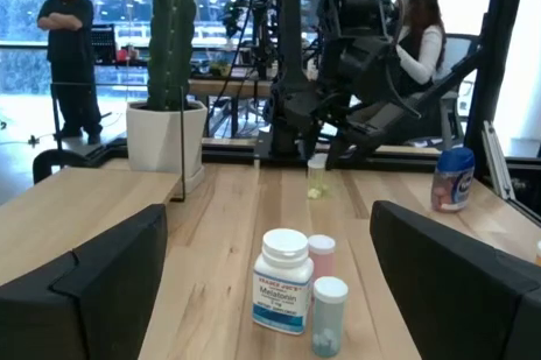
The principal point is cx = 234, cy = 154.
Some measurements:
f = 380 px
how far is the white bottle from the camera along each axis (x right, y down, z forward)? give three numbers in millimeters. (41, 93, 313)
